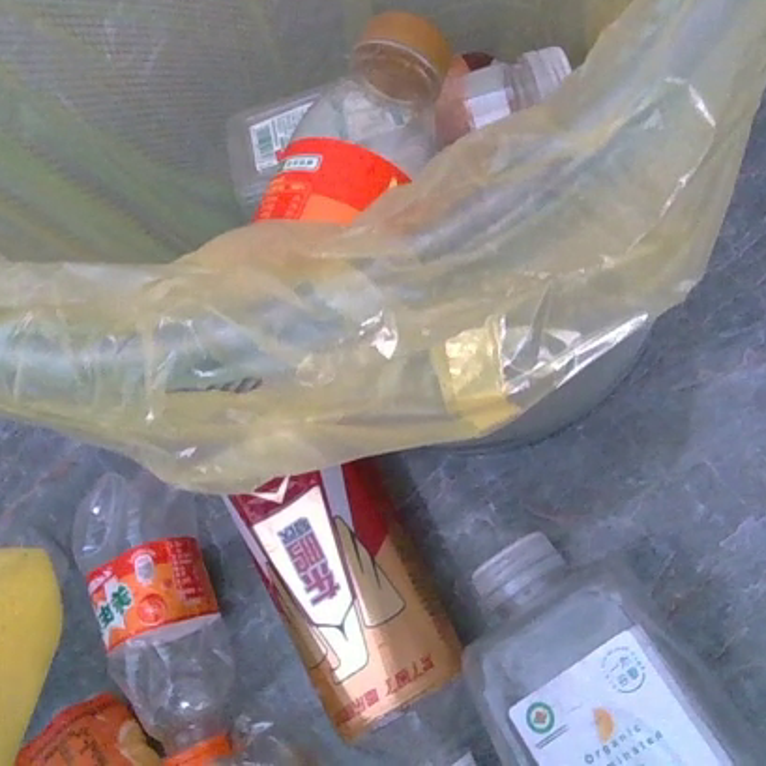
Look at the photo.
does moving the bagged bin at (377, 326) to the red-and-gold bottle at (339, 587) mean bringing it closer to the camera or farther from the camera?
Farther.
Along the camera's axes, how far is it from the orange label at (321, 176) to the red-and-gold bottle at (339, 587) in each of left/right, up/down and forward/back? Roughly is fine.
0cm right; 17cm down; 6cm forward.
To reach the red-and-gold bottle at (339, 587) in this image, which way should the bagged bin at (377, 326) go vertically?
Down.
